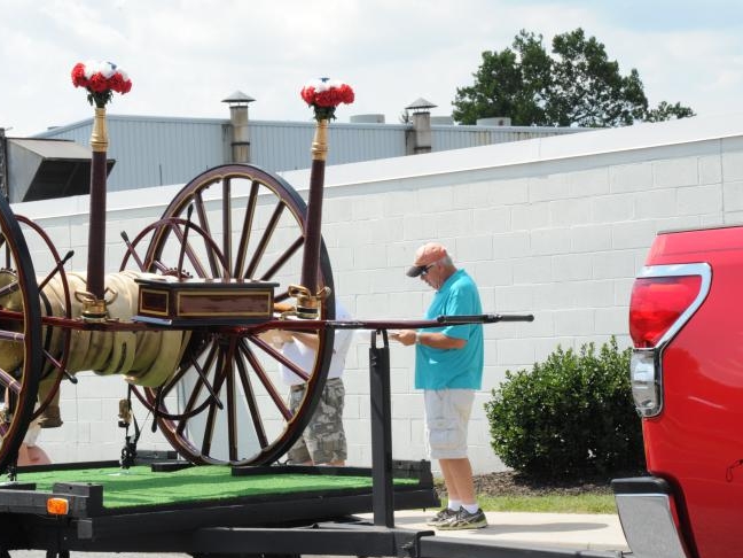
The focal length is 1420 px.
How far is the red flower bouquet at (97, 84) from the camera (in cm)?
631.6
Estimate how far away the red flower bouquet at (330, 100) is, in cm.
655.1
